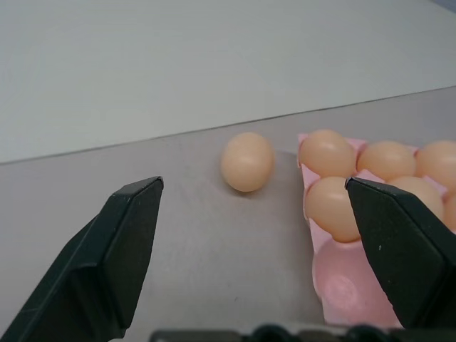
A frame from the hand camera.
Am I right that the egg is wider than 1 inch? (Y/N)
Answer: Y
For my depth test, please say which of the corner cup and the egg is the farther object.
Answer: The egg
